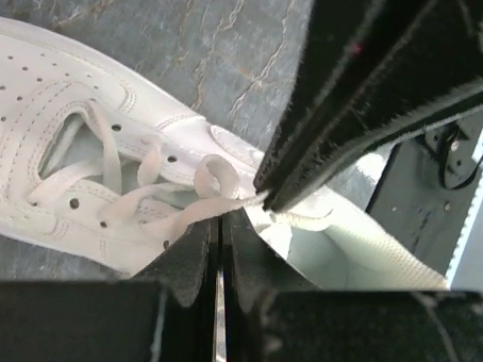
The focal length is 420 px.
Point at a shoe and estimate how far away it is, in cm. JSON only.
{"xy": [22, 132], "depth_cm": 15.2}
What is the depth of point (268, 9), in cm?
29.0
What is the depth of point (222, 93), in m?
0.27
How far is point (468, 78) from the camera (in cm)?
6.1
